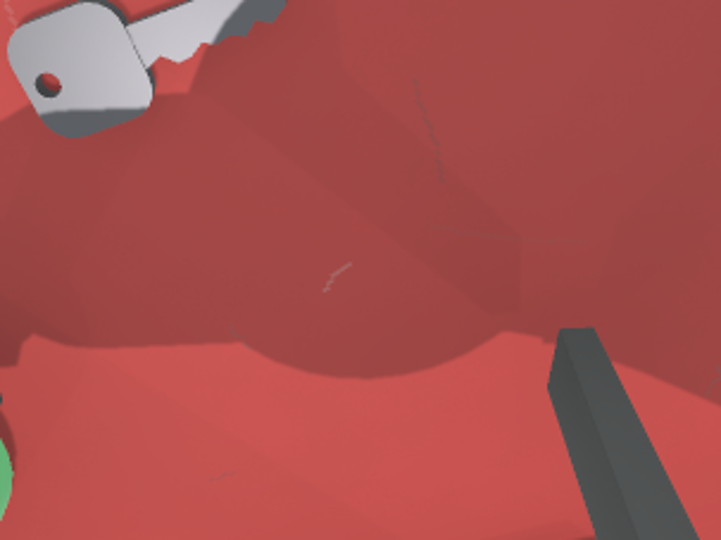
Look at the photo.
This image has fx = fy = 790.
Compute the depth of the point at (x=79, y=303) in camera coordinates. 14.6 cm
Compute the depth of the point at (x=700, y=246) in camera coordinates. 14.9 cm
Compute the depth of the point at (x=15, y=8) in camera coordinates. 11.9 cm
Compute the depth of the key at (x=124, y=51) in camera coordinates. 12.0 cm
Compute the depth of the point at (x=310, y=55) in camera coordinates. 12.6 cm
